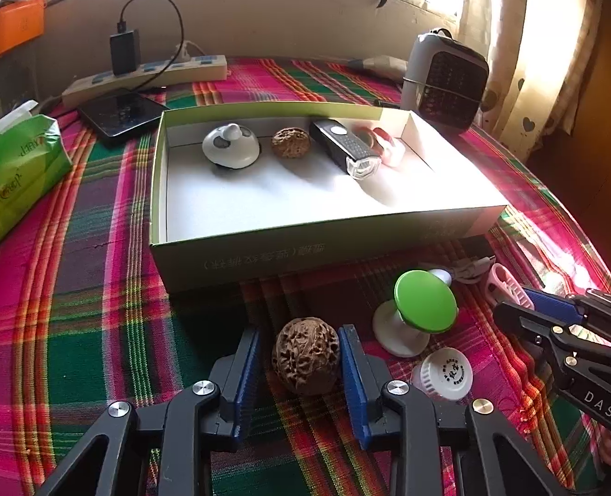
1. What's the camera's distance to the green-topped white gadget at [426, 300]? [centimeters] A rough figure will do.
12cm
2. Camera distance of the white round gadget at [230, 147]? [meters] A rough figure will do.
0.19m
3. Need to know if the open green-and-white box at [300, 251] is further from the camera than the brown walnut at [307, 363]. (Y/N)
Y
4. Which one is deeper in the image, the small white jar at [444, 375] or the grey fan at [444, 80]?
the grey fan
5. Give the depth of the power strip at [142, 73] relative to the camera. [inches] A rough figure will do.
12in
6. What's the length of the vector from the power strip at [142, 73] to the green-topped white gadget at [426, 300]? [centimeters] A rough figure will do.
42cm
